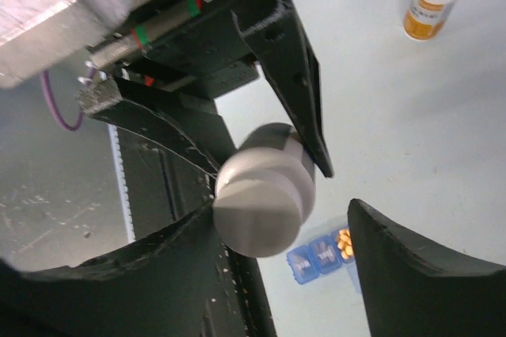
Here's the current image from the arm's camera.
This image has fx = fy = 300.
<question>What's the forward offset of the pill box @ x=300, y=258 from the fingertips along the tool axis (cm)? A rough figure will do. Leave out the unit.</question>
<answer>6</answer>
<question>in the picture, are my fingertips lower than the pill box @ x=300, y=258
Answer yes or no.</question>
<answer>no</answer>
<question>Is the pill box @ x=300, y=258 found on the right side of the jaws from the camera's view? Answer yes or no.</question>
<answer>yes</answer>
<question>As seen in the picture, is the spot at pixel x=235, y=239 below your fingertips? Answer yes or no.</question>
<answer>yes</answer>
